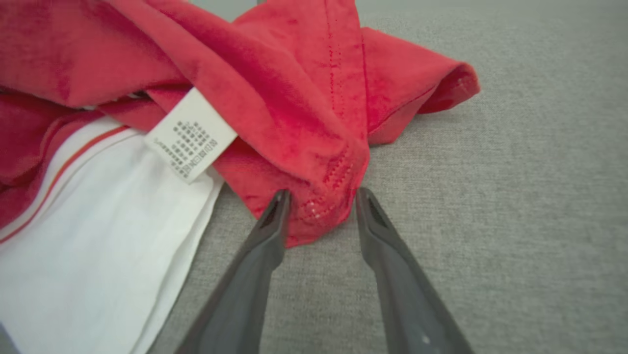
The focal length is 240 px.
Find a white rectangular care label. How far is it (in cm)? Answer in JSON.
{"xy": [191, 135], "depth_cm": 9.6}
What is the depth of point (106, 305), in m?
0.099
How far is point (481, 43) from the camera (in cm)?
18.1
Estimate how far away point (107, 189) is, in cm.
11.7
